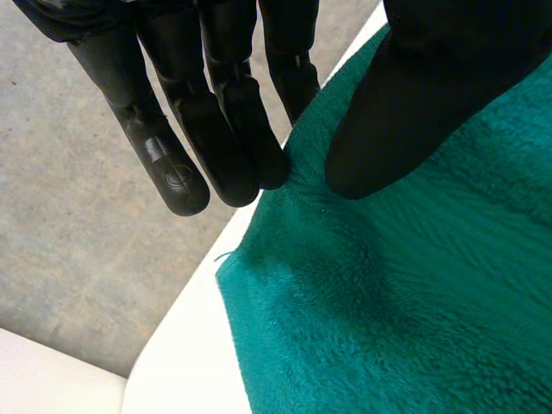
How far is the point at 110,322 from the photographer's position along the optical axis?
56.7 centimetres

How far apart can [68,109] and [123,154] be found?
9.9 cm

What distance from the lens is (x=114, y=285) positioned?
1.838 ft

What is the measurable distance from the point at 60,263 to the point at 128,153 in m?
0.20

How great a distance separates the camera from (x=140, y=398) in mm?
462

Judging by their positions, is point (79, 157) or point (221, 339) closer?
point (221, 339)

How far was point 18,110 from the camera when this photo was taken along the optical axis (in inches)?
19.08

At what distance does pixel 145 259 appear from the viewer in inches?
22.41

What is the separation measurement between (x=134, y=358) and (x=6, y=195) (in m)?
0.33

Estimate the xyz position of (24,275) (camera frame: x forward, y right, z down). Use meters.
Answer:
(0.518, -0.389, 0.102)

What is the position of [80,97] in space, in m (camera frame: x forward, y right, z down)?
(0.506, -0.295, -0.170)

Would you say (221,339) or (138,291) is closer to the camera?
(221,339)

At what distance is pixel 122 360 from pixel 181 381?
25.3 centimetres

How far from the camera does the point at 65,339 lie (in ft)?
1.80

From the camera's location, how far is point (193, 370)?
0.38 meters

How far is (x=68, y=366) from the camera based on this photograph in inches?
20.59

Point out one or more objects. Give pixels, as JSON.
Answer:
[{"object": "towel", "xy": [389, 301]}]
